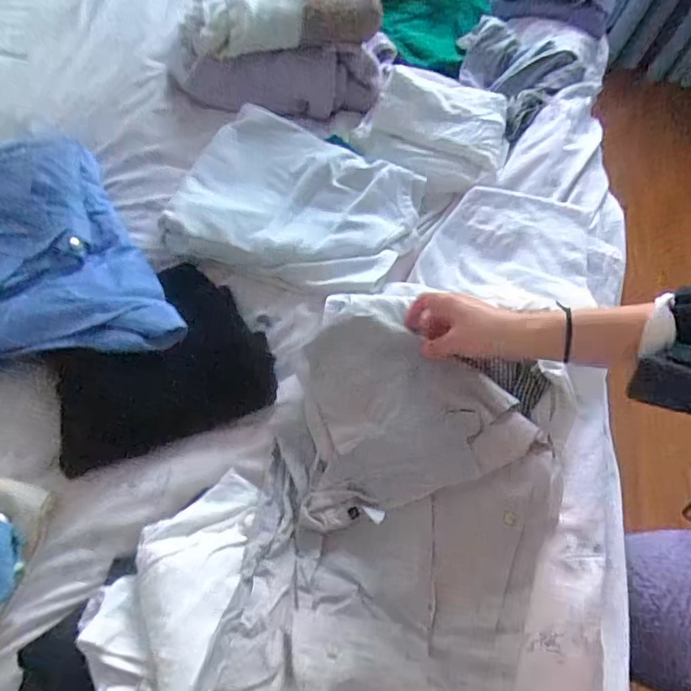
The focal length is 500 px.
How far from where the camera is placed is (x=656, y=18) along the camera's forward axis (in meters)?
2.033

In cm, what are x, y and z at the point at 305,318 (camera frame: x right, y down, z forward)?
(-4.9, -3.4, 61.9)

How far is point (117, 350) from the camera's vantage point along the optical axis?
0.547m

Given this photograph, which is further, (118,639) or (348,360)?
(348,360)

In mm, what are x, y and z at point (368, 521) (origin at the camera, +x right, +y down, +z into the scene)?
(23, 175, 499)

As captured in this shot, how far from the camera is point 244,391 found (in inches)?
22.78

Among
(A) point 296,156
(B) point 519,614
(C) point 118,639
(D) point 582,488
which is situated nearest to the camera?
(C) point 118,639

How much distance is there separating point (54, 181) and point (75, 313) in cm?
18.9

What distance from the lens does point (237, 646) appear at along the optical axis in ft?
1.334

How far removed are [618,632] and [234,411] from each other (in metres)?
0.435

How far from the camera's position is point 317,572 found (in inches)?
18.88

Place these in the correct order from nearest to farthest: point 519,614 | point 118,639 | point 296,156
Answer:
point 118,639 → point 519,614 → point 296,156

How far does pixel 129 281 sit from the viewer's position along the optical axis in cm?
58.2

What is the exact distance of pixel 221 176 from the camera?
0.685m

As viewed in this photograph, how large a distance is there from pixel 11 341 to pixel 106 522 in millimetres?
213

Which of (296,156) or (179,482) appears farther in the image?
(296,156)

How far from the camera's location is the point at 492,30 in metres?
0.926

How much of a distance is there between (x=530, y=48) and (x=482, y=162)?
33.5 centimetres

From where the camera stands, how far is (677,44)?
2099mm

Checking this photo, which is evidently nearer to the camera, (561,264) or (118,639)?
(118,639)

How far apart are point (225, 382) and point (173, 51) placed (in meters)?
0.575

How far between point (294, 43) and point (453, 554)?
0.746m

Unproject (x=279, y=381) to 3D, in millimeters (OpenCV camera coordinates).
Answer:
(-77, 42, 587)
